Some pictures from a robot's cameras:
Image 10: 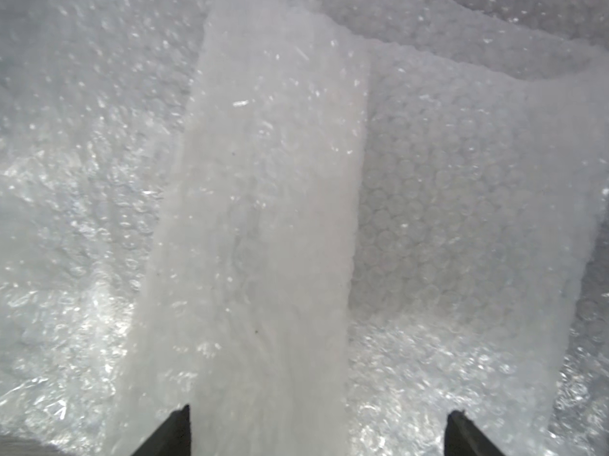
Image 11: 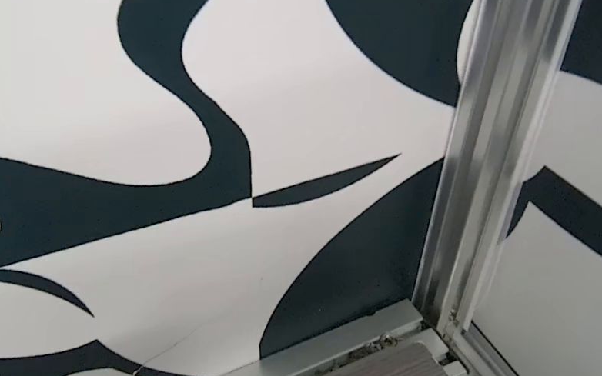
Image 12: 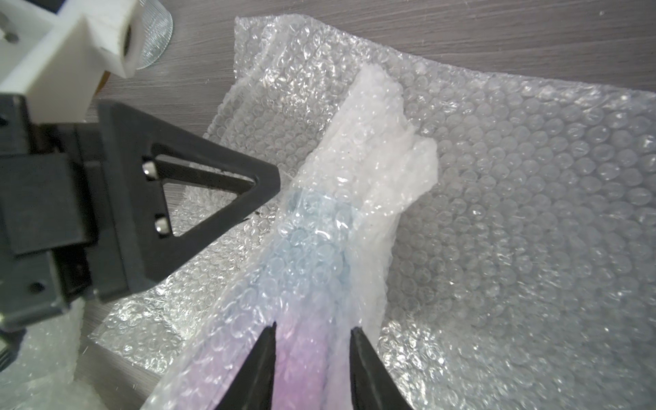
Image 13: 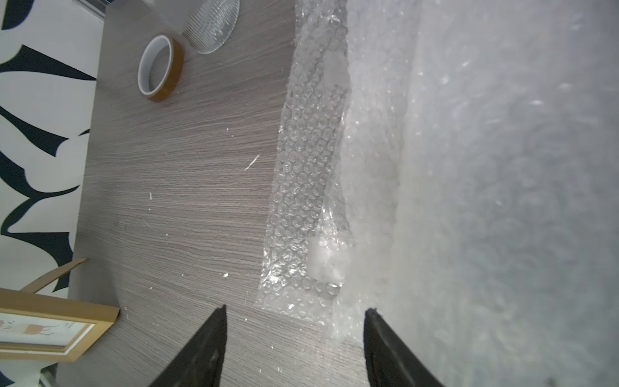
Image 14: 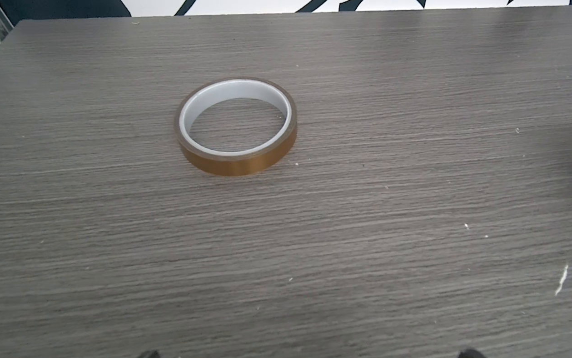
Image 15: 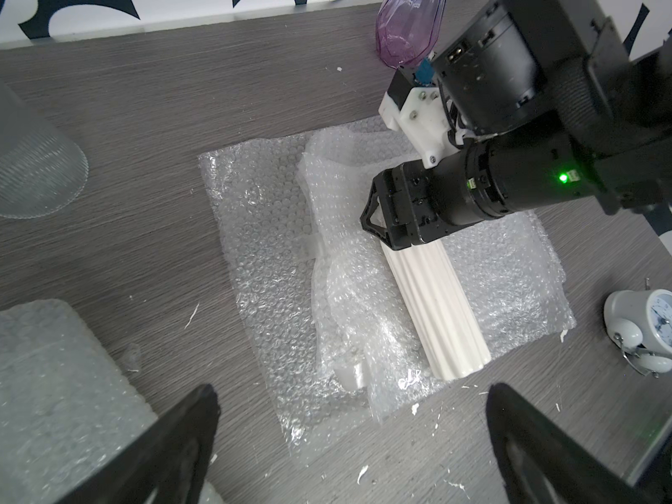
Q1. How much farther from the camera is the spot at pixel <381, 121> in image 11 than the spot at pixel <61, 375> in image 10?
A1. 15.0 centimeters

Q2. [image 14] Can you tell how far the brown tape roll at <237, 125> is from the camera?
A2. around 25.4 centimeters

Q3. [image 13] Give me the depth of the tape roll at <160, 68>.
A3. around 33.1 centimeters

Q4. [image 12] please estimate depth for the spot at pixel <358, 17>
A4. around 21.2 centimeters

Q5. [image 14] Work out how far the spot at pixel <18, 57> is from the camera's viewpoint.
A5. around 32.4 centimeters

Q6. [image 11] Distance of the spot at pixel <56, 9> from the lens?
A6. around 20.5 centimeters

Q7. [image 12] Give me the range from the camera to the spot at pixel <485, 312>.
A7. around 13.9 centimeters

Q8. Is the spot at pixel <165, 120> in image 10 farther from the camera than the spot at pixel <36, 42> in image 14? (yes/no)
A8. no

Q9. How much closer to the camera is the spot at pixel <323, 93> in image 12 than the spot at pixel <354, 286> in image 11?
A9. 20.2 centimeters

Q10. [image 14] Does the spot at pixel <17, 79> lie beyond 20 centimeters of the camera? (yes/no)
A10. yes

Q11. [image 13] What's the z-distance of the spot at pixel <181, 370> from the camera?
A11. around 6.3 centimeters

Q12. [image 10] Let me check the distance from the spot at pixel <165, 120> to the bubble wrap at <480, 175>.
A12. around 15.6 centimeters

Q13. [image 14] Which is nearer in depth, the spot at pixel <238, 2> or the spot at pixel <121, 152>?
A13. the spot at pixel <121, 152>

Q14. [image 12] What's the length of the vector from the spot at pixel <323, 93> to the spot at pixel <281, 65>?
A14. around 5.4 centimeters

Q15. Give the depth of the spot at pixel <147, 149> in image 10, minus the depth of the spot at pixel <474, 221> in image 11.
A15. -22.3 centimeters

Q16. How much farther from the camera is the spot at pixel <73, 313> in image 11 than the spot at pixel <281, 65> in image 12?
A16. 7.2 centimeters

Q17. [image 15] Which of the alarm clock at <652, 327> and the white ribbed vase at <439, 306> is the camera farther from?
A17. the alarm clock

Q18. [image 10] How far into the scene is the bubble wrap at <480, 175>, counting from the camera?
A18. around 16.6 centimeters

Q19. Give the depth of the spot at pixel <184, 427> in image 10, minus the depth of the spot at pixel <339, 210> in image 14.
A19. -11.0 centimeters

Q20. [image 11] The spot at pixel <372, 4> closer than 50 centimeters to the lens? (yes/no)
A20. yes

